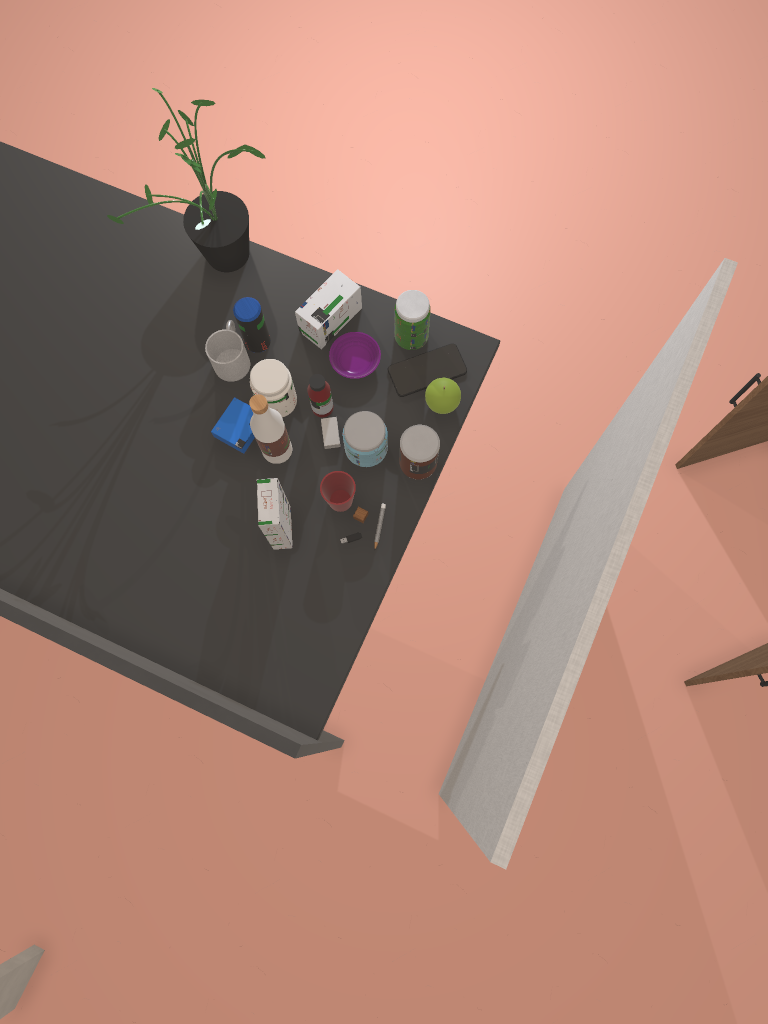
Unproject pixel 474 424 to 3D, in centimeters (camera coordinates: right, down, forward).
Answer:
(26.4, -25.5, 230.9)

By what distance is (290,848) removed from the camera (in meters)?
2.004

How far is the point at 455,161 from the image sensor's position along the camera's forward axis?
2.556m

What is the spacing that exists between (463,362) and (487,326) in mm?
840

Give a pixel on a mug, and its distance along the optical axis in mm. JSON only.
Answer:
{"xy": [227, 351], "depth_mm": 1628}

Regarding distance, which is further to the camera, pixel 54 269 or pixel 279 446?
pixel 54 269

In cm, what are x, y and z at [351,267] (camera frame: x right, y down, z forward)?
(-10.1, -75.7, 245.5)

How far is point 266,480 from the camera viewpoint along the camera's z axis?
4.477 ft

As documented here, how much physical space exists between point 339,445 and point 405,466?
148mm

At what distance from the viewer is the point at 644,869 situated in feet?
6.501

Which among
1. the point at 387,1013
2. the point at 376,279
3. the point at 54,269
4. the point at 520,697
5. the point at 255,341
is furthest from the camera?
the point at 376,279

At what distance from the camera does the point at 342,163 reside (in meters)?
2.559

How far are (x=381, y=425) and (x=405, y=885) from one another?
1.203 metres

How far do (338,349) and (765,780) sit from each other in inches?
60.57

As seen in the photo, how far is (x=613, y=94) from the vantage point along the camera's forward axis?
103.16 inches

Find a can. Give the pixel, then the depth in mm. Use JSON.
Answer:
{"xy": [419, 451], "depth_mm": 1451}

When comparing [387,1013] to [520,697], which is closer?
[520,697]

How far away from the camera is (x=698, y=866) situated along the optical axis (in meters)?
1.982

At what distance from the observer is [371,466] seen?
155.4cm
